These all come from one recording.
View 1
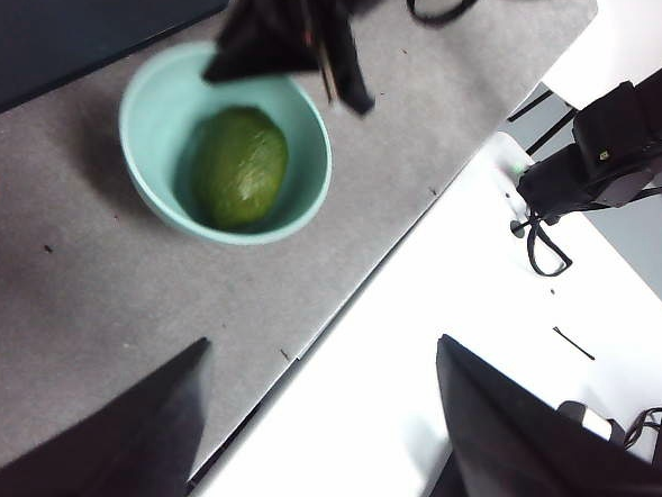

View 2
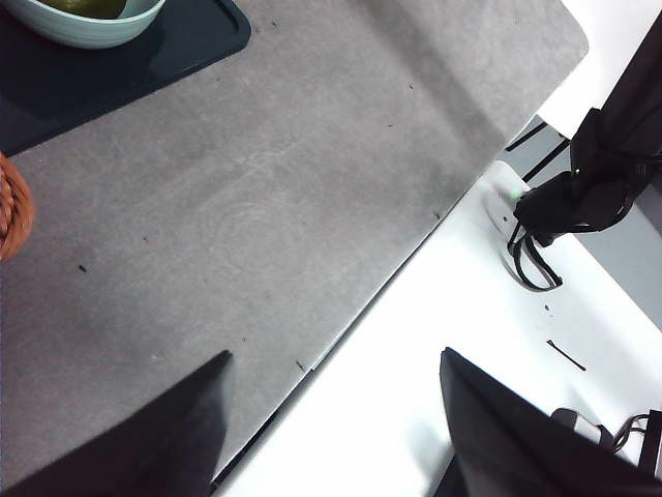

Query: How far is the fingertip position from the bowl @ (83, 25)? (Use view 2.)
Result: 31.8 centimetres.
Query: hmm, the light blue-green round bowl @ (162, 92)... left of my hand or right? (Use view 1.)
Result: Left.
